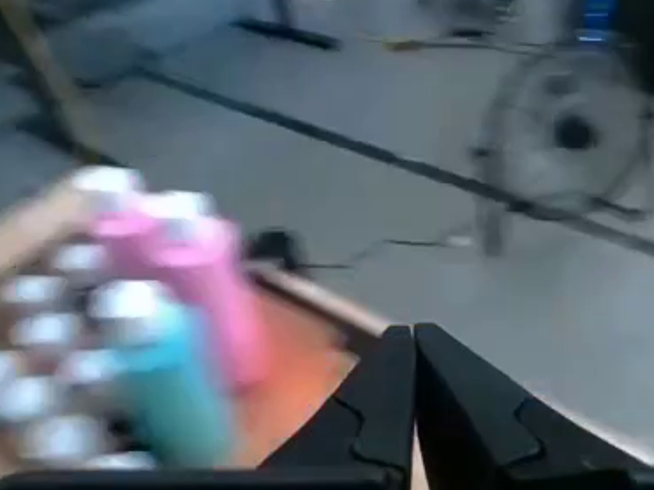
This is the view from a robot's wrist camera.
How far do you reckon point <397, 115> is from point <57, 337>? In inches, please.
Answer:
About 87.5in.
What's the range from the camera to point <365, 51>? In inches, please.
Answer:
About 117.3in.
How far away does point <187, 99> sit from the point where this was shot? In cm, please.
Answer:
The camera is 273.4cm from point <187, 99>.
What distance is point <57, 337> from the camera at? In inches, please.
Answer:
14.4in, roughly.
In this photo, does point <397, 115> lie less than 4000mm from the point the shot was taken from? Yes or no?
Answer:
Yes
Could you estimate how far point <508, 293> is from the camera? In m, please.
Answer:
Somewhere near 1.633m.
